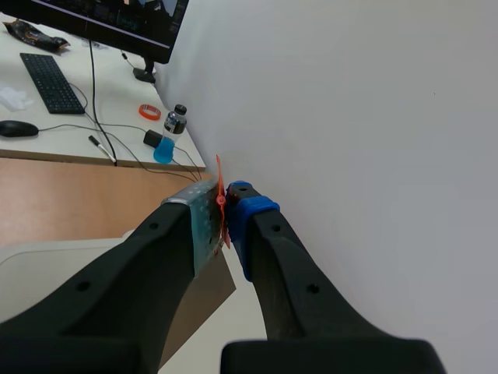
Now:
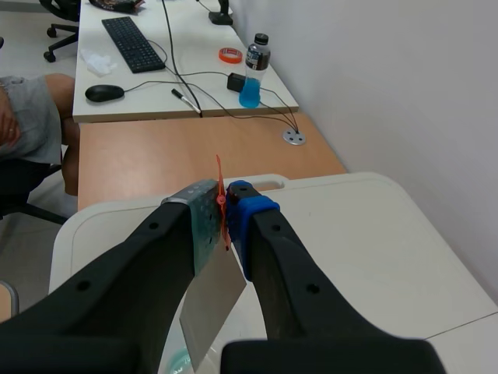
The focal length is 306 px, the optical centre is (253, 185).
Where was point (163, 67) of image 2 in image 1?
[83, 113]
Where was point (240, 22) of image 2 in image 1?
[161, 82]
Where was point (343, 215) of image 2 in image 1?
[230, 266]
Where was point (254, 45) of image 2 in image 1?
[173, 113]
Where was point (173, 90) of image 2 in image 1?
[90, 137]
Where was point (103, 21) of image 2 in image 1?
[21, 54]
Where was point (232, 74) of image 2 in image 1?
[149, 131]
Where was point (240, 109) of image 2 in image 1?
[154, 163]
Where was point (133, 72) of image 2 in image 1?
[50, 112]
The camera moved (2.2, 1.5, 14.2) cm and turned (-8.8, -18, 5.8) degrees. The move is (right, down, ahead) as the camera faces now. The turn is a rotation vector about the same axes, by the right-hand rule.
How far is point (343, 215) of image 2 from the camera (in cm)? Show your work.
Match in image 1: (230, 266)
Lens distortion: small
Corrected for the turn = (230, 266) rotated by (8.8, 18, -5.8) degrees = (333, 216)
Shift in x = 333 - 343 = -10 px
Pixels from centre = 333 - 253 = 80 px
Depth = (focal length * move right - pixels from centre * move ahead) / shift = (306 * 2.2 - 80 * 14.2) / (-10) = (673.2 - 1136) / (-10) = -462.8 / (-10) = 46.3 cm
